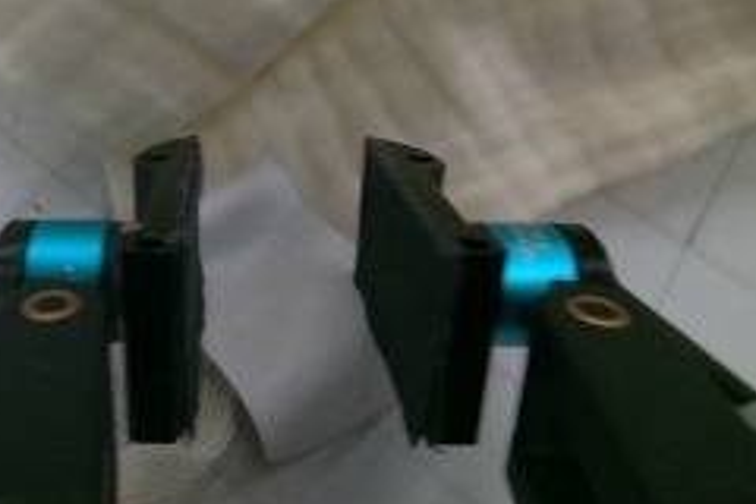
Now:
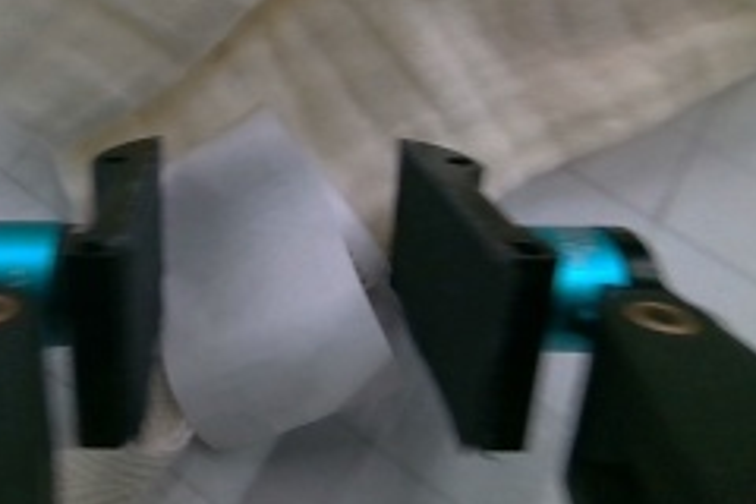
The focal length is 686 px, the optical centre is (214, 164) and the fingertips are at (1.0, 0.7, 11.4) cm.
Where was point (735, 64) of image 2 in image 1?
out of view
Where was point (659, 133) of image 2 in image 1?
[693, 161]
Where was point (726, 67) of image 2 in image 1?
out of view
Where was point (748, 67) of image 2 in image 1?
out of view
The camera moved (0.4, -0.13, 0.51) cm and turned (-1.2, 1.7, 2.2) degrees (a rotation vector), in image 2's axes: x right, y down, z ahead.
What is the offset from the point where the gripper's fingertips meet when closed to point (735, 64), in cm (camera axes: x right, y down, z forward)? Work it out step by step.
Same point in image 1: out of view, so can't triangulate
Depth by eye ≈ 11.1 cm
Right of the camera = (x − centre x) × depth / focal length = (735 − 214) × 11.1 / 686 = 8.4 cm
Down from the camera = (y − centre y) × depth / focal length = (64 − 164) × 11.1 / 686 = -1.6 cm
From the fingertips = (right, down, depth) − fingertips = (8.4, -1.6, 11.1) − (1.0, 0.7, 11.4) = (7.4, -2.3, -0.3) cm
Would closing now pinch that exact spot? no
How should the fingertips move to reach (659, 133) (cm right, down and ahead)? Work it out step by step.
Same point in image 1: (693, 161)
Lens distortion: small
With the camera's turn undone = (693, 161) rotated by (1.2, -1.7, -2.2) degrees = (663, 129)
Disparity in x = 663 − 659 = 4 px, too small to triangulate
Depth by eye ≈ 12.4 cm
Right of the camera = (x − centre x) × depth / focal length = (659 − 214) × 12.4 / 686 = 8.0 cm
Down from the camera = (y − centre y) × depth / focal length = (133 − 164) × 12.4 / 686 = -0.6 cm
From the fingertips = (right, down, depth) − fingertips = (8.0, -0.6, 12.4) − (1.0, 0.7, 11.4) = (7.0, -1.3, 1.0) cm
Would closing now pinch that exact spot? no
